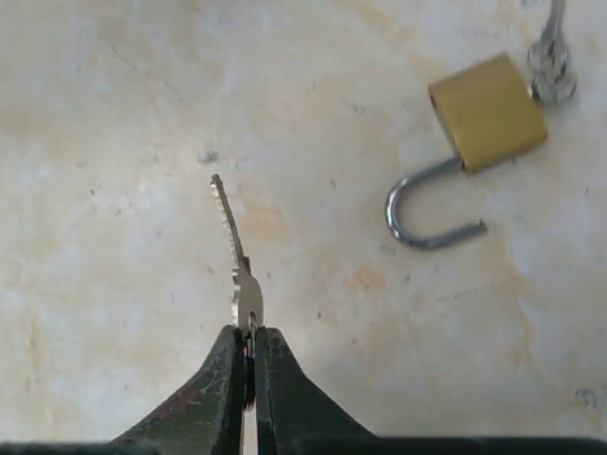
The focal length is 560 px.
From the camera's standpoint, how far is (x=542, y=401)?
0.649ft

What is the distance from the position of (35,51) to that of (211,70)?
0.093m

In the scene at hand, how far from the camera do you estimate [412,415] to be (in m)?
0.204

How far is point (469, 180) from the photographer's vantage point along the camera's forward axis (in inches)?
8.70

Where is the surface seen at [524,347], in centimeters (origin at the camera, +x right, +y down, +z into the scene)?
(7.9, 4.3, 20.3)

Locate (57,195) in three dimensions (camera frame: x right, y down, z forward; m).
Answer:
(-0.112, -0.014, 0.251)

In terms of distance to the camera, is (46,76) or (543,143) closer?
(543,143)

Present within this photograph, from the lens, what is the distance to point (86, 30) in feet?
0.882

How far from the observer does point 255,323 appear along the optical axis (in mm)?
151

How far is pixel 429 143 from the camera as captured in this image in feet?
0.745

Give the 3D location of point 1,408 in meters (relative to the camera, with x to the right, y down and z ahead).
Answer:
(-0.130, 0.078, 0.231)

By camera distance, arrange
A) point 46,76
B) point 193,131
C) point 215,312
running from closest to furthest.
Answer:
point 215,312, point 193,131, point 46,76

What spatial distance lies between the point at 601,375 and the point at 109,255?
0.196 m

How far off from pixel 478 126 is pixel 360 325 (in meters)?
0.085

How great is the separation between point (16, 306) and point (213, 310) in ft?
0.304

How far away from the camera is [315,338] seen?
0.709 feet

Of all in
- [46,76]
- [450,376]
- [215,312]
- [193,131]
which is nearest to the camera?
[450,376]

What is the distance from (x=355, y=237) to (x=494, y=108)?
2.72 inches

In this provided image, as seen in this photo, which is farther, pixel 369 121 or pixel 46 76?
pixel 46 76

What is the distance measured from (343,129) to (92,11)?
0.139m

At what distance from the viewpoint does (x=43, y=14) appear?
276mm

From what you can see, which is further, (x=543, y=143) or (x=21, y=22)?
(x=21, y=22)

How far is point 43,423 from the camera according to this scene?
226mm
